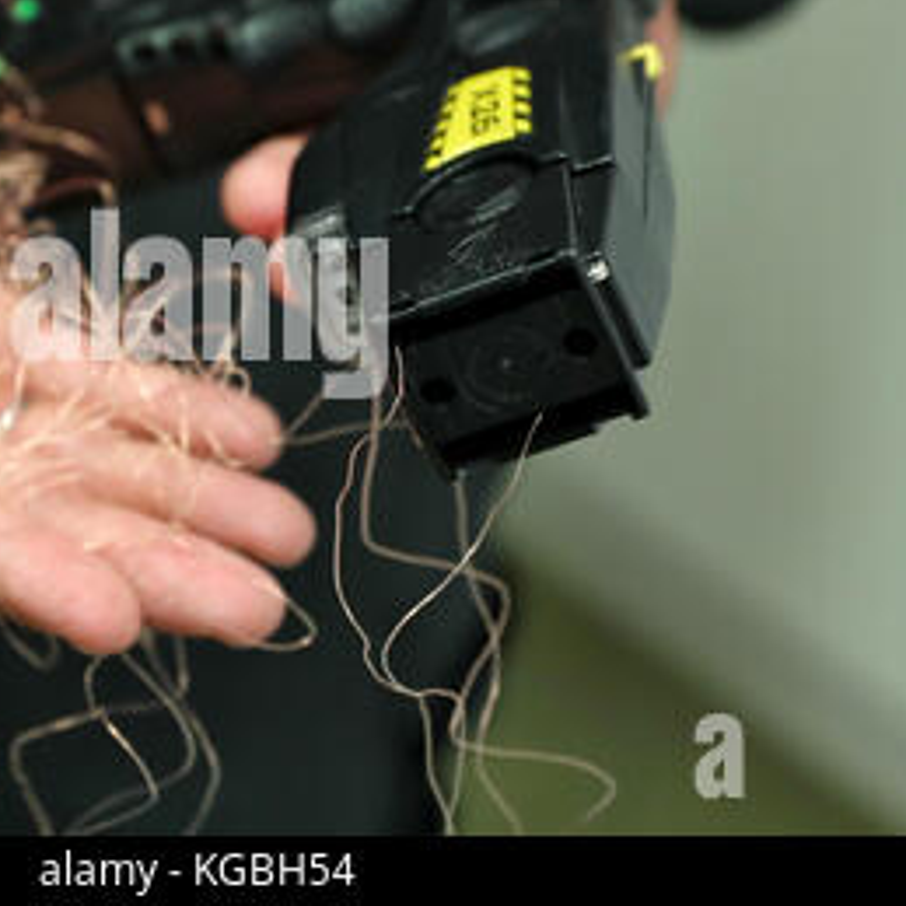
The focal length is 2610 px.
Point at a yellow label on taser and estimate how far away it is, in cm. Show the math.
Position in the image: (480, 113)
Edges: (425, 166), (529, 75)
Size in pixels = sqrt((529 - 425)^2 + (166 - 75)^2) = 138 px
Physical size: about 2.5 cm
Depth = focal length * physical size / size in pixels = 2610 * 2.5 / 138 = 47.3 cm
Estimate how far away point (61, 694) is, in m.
0.610
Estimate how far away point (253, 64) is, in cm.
54.4
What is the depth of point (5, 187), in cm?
58.4
